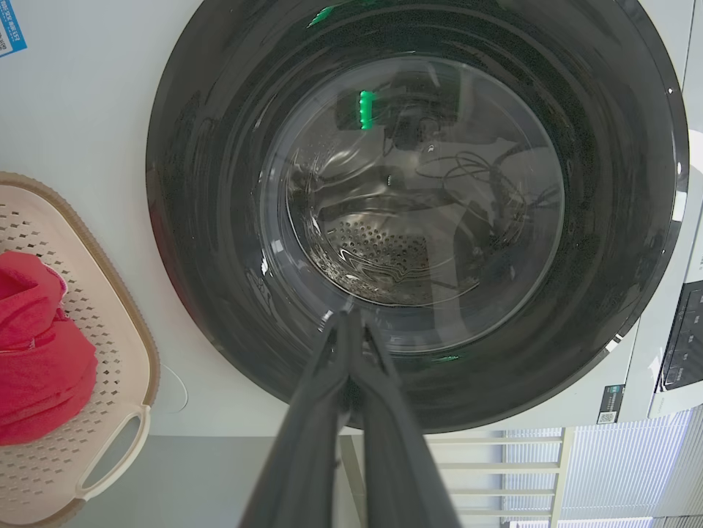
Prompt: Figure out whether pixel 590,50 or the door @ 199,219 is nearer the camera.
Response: Pixel 590,50.

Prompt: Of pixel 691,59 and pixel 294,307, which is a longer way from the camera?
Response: Pixel 294,307.

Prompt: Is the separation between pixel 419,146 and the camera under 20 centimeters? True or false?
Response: False.

